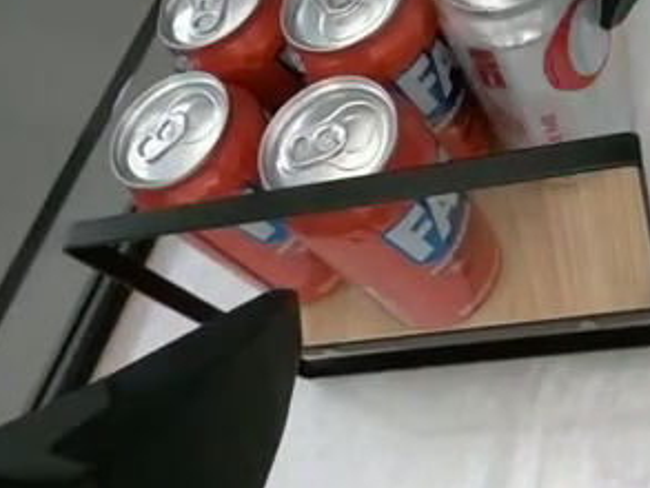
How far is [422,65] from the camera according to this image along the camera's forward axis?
28.0cm

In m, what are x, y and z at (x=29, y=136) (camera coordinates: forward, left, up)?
(2.135, 0.796, 0.302)

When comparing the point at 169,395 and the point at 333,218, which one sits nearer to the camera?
the point at 169,395

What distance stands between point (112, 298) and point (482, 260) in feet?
0.915

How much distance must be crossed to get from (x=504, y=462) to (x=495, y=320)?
74 millimetres

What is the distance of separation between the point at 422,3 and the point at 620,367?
196 millimetres

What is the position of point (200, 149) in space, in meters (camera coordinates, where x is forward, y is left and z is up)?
(0.281, 0.045, 0.036)

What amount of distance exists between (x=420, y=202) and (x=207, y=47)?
0.392ft

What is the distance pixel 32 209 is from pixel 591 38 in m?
1.919

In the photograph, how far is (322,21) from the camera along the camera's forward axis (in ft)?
0.922

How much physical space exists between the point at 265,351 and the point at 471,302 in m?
0.236

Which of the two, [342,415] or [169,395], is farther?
[342,415]

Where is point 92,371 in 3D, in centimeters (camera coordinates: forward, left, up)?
(49.0, 14.2, -7.9)

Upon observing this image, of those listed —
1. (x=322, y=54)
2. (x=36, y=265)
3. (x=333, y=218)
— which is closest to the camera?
(x=333, y=218)

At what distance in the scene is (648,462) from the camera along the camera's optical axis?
0.311 metres

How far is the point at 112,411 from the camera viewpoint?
73mm

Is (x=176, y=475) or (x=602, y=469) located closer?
(x=176, y=475)

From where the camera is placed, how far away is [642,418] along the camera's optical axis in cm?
31.9

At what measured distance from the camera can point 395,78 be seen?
0.278m

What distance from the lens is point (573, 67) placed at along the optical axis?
0.846 feet

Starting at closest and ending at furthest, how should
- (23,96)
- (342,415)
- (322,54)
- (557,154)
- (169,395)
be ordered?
(169,395) < (557,154) < (322,54) < (342,415) < (23,96)

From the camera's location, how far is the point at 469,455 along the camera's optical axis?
1.158 ft

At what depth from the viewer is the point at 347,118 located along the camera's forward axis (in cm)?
25.4
